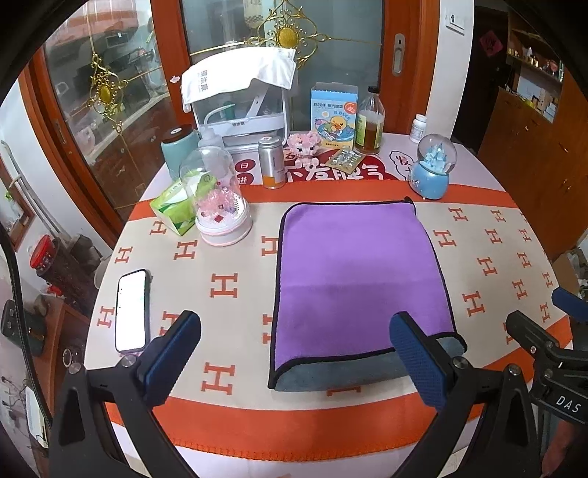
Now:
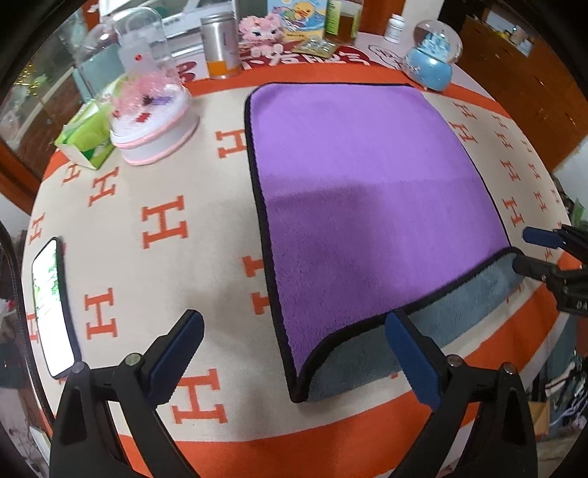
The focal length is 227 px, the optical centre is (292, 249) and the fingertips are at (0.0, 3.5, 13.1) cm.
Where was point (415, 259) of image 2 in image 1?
[360, 332]
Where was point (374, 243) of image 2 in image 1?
[336, 319]
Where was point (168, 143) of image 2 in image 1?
[232, 238]
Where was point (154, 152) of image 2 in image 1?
[223, 241]
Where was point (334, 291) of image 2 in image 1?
[305, 339]
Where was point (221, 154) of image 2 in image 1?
[263, 253]
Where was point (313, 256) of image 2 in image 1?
[298, 320]
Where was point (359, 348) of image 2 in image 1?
[311, 370]
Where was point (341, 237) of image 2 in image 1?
[316, 313]
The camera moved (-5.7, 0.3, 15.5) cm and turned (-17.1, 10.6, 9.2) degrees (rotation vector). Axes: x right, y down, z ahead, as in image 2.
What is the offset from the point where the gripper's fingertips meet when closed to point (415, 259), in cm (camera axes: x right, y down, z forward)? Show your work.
Match in image 1: (360, 332)
Lens distortion: large, but it has little effect on this depth
With the camera's turn undone = (360, 332) rotated by (17.1, -10.6, -9.2) degrees = (320, 252)
Disparity in x = 320 - 415 = -95 px
Pixels from centre = 320 - 292 = 28 px
Depth = (focal length * move right - pixels from centre * move ahead) / disparity = (227 * (-5.7) - 28 * 15.5) / (-95) = (-1293.9 - 434) / (-95) = -1727.9 / (-95) = 18.2 cm
Right of the camera: about 11.1 cm
Down from the camera: about 0.9 cm
From the fingertips = (right, down, depth) - fingertips = (11.1, 0.9, 18.2) - (0.0, 3.5, 13.1) = (11.1, -2.6, 5.1) cm
Between the fingers? no
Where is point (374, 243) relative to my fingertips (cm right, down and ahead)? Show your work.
Match in image 1: (336, 319)
Lens distortion: small
With the camera's turn undone = (336, 319) rotated by (17.1, -10.6, -9.2) degrees = (297, 244)
Disparity in x = 297 - 374 = -77 px
Pixels from centre = 297 - 292 = 5 px
Depth = (focal length * move right - pixels from centre * move ahead) / disparity = (227 * (-5.7) - 5 * 15.5) / (-77) = (-1293.9 - 77.5) / (-77) = -1371.4 / (-77) = 17.8 cm
Right of the camera: about 6.7 cm
Down from the camera: about -0.5 cm
From the fingertips = (right, down, depth) - fingertips = (6.7, -0.5, 17.8) - (0.0, 3.5, 13.1) = (6.7, -4.0, 4.7) cm
Between the fingers? no
